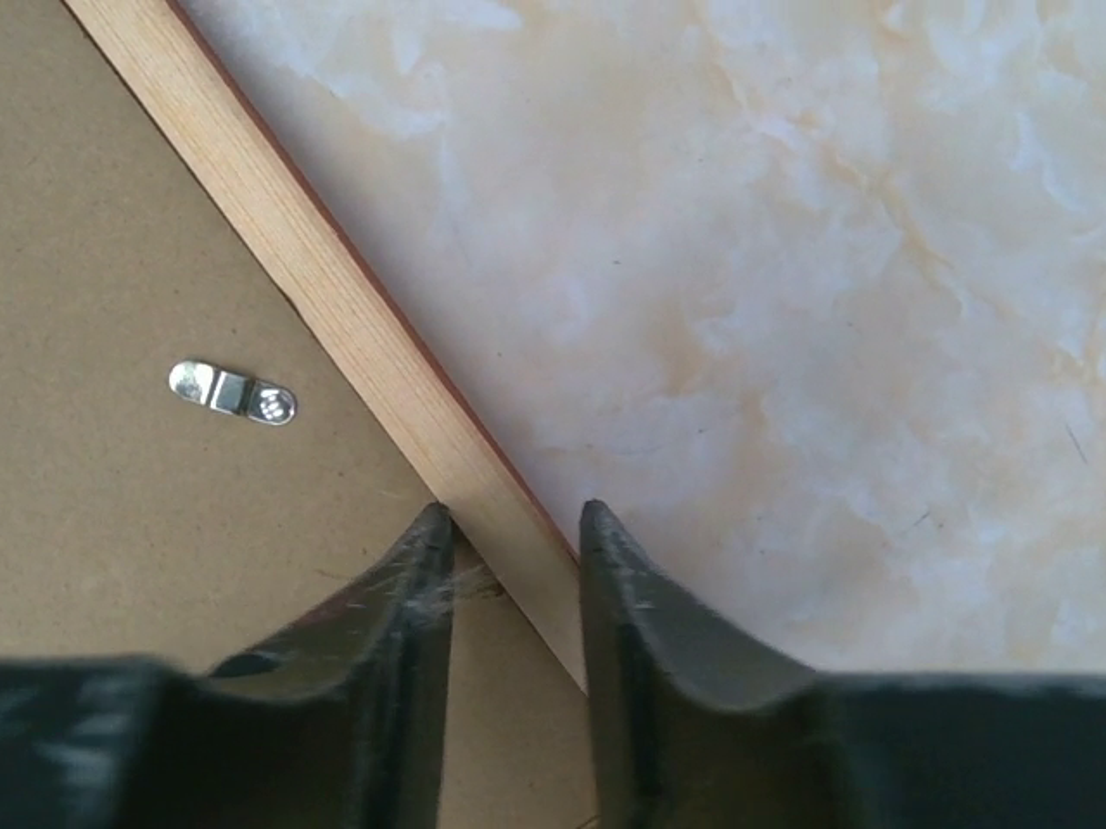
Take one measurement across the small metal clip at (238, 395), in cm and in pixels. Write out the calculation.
Physical span ≈ 2.5 cm
Opposite edges: (169, 373), (294, 413)
Span in pixels = √((294 − 169)² + (413 − 373)²) = 131 px
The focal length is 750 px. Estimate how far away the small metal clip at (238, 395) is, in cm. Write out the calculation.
Depth = focal length × physical span ÷ span in pixels = 750 × 2.5 ÷ 131 = 14.3 cm
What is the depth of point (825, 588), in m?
0.167
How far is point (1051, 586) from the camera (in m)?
0.171
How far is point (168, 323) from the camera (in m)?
0.143
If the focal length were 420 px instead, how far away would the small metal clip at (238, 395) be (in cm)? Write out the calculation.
Depth = focal length × physical span ÷ span in pixels = 420 × 2.5 ÷ 131 = 8.0 cm
